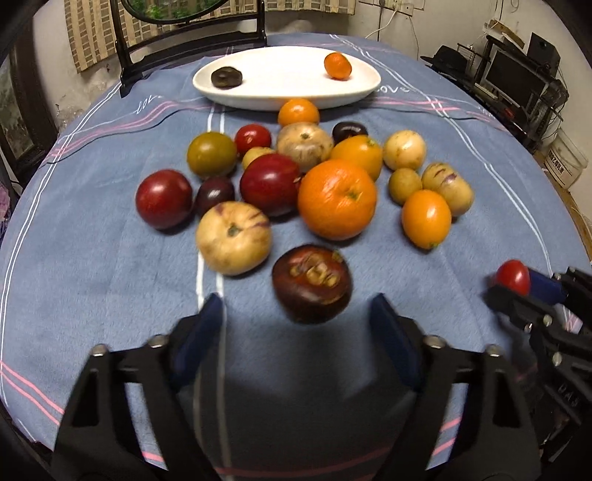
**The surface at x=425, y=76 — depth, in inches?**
13.4 inches

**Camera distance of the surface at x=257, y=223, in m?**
0.117 metres

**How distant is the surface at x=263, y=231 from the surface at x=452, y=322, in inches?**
5.0 inches

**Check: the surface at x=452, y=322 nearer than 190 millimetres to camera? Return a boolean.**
true

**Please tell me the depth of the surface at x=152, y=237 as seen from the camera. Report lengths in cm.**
13.9 centimetres

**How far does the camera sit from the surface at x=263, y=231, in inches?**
4.6 inches

